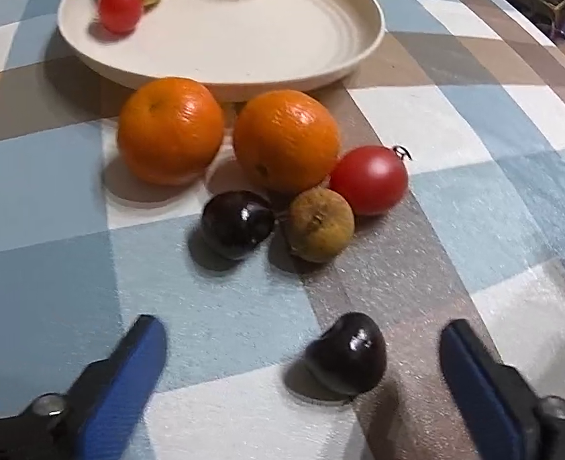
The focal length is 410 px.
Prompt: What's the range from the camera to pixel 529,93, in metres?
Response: About 0.278 metres from the camera.

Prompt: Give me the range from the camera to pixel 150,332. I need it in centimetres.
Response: 10.8 centimetres from the camera.

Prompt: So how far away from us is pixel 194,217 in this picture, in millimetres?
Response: About 170 millimetres from the camera.

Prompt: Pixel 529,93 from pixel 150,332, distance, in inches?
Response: Looks like 12.7 inches.

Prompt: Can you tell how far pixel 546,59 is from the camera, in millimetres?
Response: Depth: 329 millimetres.

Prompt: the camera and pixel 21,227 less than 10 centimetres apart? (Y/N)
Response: N.

